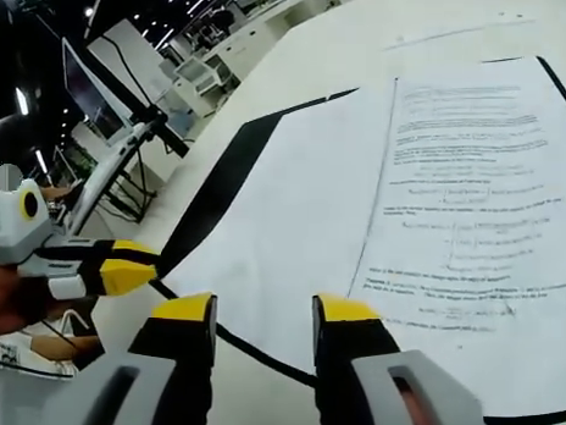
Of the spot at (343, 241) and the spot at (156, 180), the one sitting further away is the spot at (156, 180).
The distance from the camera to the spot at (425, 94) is 0.2 m.
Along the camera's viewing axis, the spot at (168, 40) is 4.1 m out.
